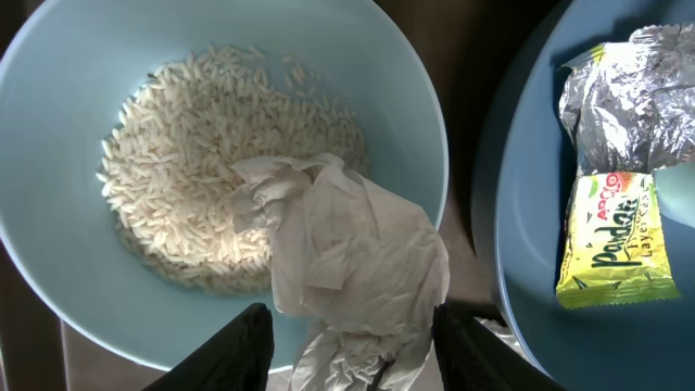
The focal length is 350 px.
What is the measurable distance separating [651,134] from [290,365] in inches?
7.31

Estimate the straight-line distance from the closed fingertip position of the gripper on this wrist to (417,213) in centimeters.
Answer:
3.5

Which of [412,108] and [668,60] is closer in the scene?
[412,108]

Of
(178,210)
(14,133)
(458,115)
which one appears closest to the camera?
(14,133)

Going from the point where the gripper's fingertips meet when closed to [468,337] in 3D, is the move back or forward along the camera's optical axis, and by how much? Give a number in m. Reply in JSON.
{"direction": "back", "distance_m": 0.025}

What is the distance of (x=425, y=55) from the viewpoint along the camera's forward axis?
0.488ft

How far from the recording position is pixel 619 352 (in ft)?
0.569

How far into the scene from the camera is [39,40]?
0.272 ft

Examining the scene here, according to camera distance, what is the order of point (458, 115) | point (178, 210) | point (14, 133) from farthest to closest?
point (458, 115) → point (178, 210) → point (14, 133)

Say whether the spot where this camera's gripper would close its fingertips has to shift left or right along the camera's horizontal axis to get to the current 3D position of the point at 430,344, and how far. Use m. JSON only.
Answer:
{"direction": "right", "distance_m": 0.022}

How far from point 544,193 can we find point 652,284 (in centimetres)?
7.8

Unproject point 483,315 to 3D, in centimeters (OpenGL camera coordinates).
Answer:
(6.9, -6.2, -18.2)

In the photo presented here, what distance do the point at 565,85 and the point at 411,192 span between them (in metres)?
0.102

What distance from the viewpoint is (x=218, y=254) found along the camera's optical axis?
129mm

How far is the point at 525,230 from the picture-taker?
0.175m

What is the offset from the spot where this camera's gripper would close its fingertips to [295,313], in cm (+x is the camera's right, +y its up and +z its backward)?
(-1.4, 0.1, -0.3)

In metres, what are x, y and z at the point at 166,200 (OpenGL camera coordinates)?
(-0.064, -0.001, -0.122)

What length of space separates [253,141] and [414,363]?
0.091 meters

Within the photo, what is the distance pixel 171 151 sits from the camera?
0.400 ft

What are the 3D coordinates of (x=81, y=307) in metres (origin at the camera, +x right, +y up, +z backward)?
(-0.074, -0.031, -0.097)

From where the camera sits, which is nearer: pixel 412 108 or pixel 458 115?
pixel 412 108

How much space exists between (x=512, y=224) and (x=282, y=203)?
0.122 meters

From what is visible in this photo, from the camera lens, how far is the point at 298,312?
9.8 centimetres

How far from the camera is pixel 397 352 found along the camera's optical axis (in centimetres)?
8.9

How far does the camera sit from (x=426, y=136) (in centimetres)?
11.2

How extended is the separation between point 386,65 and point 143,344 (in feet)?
0.365

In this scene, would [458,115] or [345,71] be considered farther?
[458,115]
